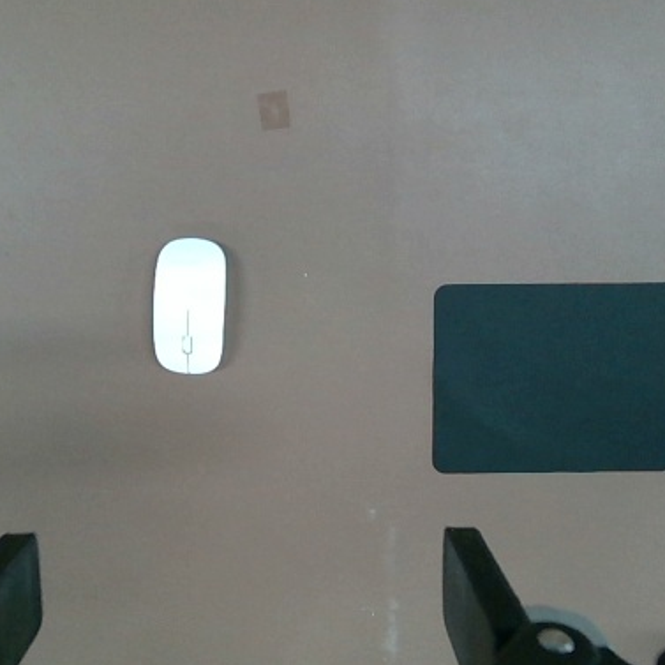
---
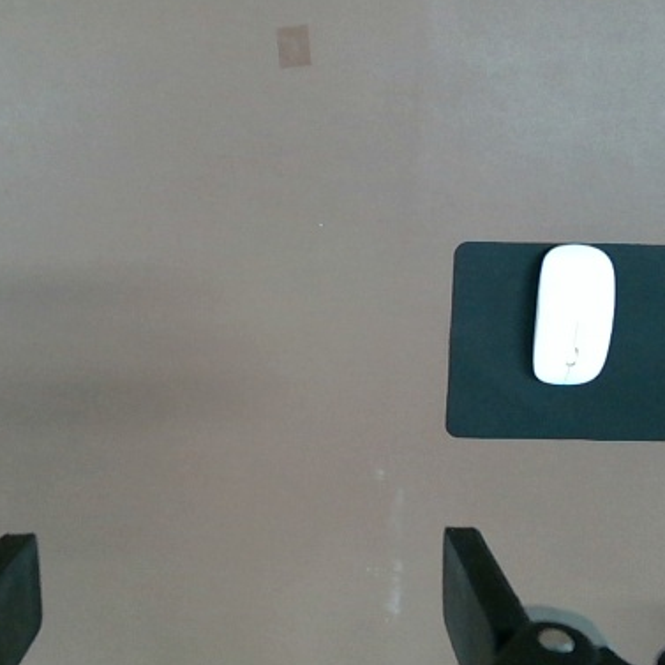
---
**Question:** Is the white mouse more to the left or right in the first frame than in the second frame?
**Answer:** left

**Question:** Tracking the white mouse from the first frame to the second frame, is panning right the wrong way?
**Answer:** no

